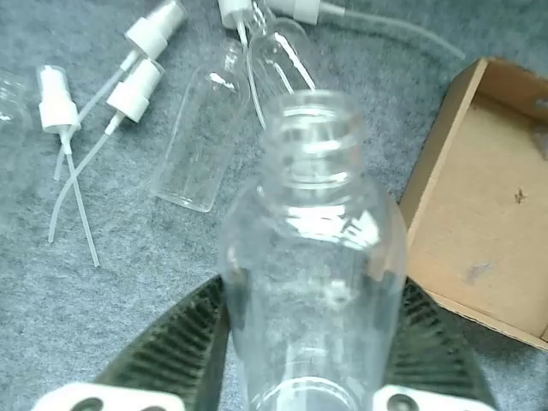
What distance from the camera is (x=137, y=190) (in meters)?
0.278

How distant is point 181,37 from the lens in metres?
0.275

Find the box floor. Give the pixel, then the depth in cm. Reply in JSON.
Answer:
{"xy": [497, 215], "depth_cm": 28.7}

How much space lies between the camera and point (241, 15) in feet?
0.849

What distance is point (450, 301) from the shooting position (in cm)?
26.2

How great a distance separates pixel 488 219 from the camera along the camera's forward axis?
11.27 inches

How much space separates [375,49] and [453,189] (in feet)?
0.384

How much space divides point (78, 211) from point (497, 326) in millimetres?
301

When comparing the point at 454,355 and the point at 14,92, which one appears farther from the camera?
the point at 14,92

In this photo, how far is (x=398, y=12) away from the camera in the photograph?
0.913ft

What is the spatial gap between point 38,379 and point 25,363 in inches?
0.60

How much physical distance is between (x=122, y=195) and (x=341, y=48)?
0.189 meters

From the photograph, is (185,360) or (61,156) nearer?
(185,360)

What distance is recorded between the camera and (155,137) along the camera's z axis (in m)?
0.278

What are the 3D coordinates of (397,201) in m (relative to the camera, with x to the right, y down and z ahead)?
(0.084, -0.003, 0.284)

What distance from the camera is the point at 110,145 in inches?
10.88

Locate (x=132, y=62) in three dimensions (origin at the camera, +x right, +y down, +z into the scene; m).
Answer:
(-0.108, -0.102, 0.275)
